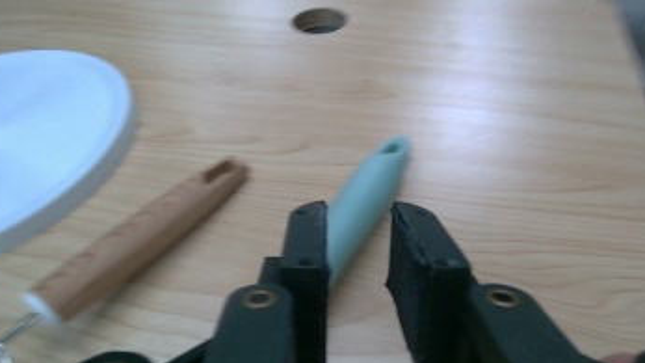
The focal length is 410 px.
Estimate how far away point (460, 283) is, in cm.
7.5
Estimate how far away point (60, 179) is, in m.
0.231
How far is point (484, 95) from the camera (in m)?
0.279
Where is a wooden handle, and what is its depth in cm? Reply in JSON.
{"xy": [93, 274], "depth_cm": 17.4}
